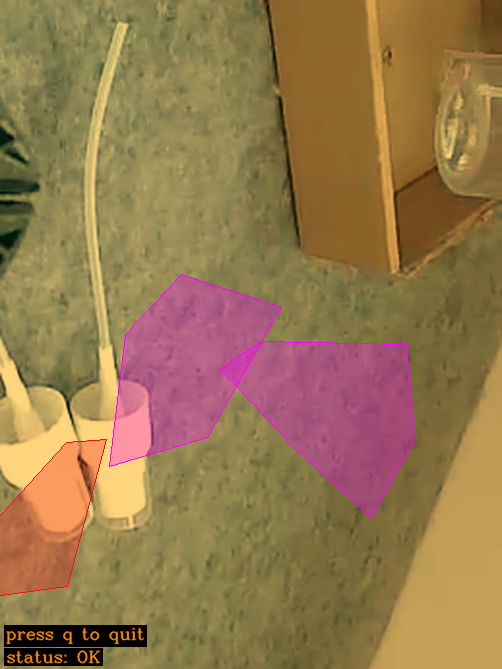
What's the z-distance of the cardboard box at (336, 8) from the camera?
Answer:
26.3 centimeters
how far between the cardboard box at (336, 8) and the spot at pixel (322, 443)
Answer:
17.6 centimeters
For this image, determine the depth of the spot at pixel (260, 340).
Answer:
31.9 centimeters
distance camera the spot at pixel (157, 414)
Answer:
28.7 centimeters
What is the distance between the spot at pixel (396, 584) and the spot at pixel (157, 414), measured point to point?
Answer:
20.2 centimeters
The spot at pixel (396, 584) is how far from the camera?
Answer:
43.7 centimeters
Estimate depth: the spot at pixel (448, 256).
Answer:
41.2 centimeters
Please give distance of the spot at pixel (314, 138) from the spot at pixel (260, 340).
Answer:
7.6 centimeters
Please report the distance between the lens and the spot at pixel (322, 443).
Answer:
36.4 centimeters
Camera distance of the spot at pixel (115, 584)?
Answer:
28.8 centimeters
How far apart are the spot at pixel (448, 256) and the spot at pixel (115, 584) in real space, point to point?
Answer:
21.8 centimeters
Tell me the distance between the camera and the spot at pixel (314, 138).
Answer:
29.1 centimeters
